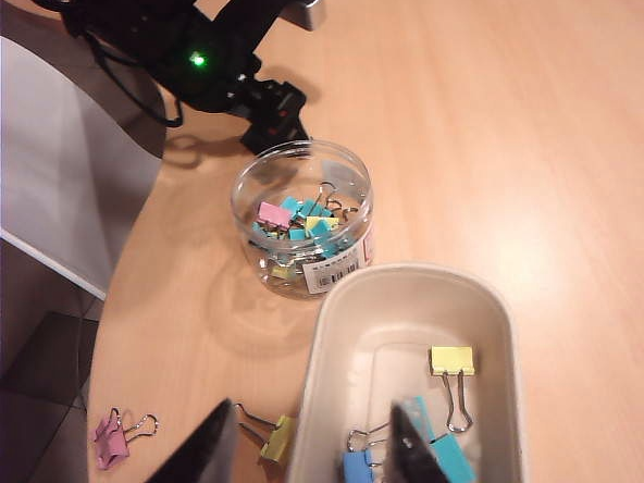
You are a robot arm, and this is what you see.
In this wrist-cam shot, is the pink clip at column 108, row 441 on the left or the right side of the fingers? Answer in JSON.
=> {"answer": "left"}
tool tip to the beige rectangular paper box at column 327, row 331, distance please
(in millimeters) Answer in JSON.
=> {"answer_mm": 191}
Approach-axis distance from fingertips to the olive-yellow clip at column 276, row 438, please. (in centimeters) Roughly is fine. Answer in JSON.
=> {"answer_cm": 12}
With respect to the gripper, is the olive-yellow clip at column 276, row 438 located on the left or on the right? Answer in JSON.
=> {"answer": "left"}
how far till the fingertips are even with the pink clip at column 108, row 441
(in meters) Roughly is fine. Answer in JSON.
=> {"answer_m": 0.12}
